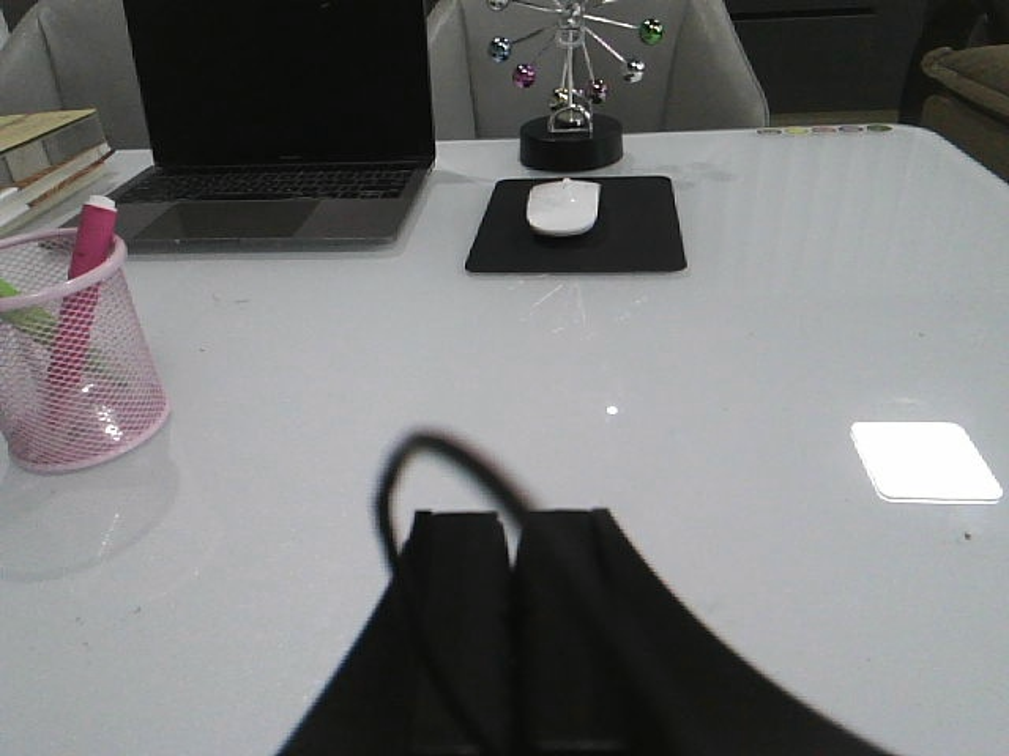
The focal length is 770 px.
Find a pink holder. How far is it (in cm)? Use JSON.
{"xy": [82, 394], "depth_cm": 39.0}
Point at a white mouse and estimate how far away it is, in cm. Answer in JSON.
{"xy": [562, 208], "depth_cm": 62.6}
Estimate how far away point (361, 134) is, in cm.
79.4
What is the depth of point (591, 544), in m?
0.098
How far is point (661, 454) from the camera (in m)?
0.387
